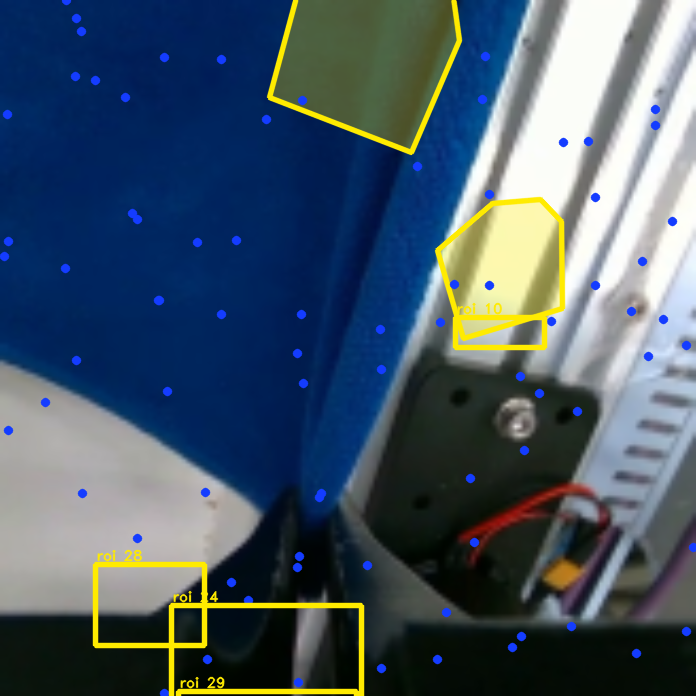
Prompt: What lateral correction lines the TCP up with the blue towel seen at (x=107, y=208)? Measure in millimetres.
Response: 57 millimeters to the left.

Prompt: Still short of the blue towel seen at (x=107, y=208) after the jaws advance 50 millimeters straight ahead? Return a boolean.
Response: True

